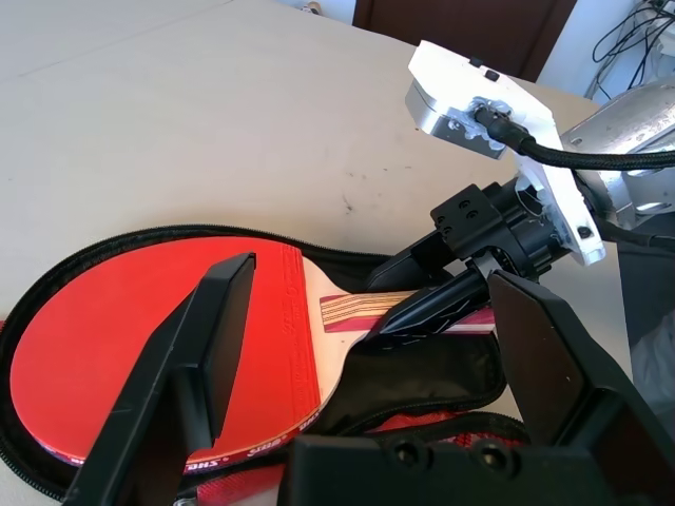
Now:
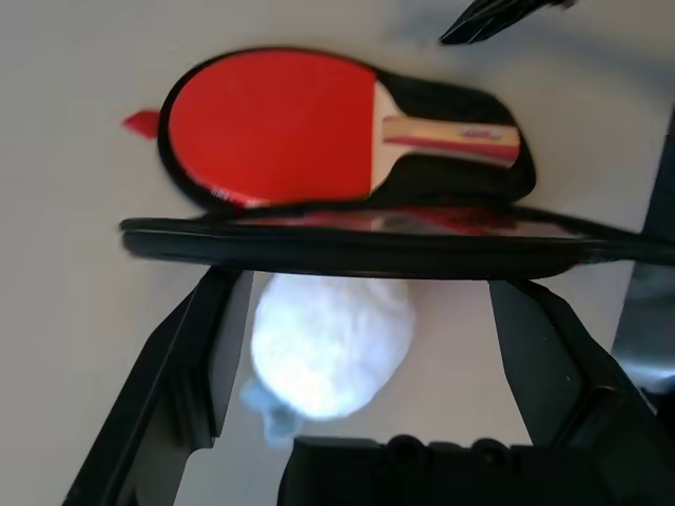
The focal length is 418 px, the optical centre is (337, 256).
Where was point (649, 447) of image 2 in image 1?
on the gripper
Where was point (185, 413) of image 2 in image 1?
on the gripper
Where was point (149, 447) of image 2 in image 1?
on the gripper
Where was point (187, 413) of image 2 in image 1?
on the gripper
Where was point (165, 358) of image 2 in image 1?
on the gripper
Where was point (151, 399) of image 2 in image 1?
on the gripper
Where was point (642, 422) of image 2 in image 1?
on the gripper
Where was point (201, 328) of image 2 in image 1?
on the gripper
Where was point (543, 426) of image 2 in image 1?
on the gripper
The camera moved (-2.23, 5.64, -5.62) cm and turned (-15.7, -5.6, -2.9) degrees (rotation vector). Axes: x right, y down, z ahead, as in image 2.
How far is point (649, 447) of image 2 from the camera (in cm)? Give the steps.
Same point in image 1: it moves with the camera, so can't triangulate
Depth ≈ 6.8 cm
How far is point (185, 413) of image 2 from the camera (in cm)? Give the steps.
Same point in image 1: it moves with the camera, so can't triangulate
Depth ≈ 8.1 cm
